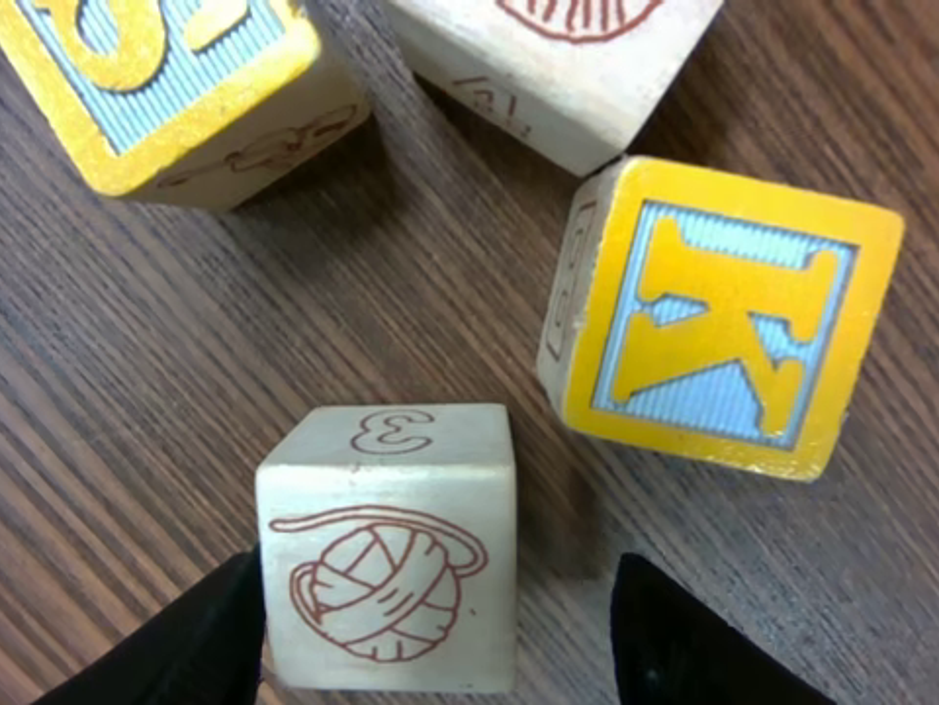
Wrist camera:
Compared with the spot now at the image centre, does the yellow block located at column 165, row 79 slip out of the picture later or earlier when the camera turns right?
Earlier.
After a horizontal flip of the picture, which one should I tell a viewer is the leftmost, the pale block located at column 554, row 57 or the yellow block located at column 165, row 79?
The pale block.
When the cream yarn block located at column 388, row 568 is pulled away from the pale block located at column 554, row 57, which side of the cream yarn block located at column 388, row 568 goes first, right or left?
Left.
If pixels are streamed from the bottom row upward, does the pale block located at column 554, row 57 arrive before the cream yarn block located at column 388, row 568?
No.
